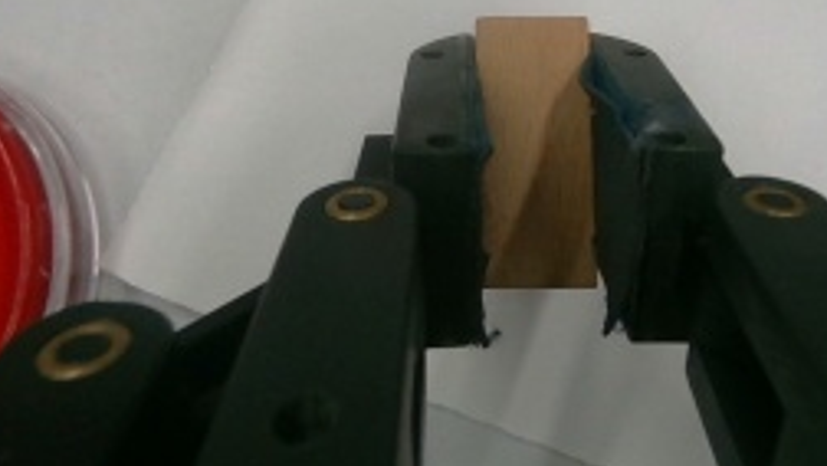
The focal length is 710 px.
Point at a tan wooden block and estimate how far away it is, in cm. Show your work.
Location: (536, 146)
Edge pixels: (532, 16), (540, 285)
Size in the image = √((540 − 532)² + (285 − 16)²) = 269 px
Physical size ≈ 3.9 cm
Depth = focal length × physical size ÷ size in the image = 710 × 3.9 ÷ 269 = 10.3 cm
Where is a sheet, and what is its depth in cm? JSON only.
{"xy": [812, 129], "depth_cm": 12.7}
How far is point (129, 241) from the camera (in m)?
0.125
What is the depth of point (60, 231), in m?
0.117
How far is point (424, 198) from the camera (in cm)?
8.1
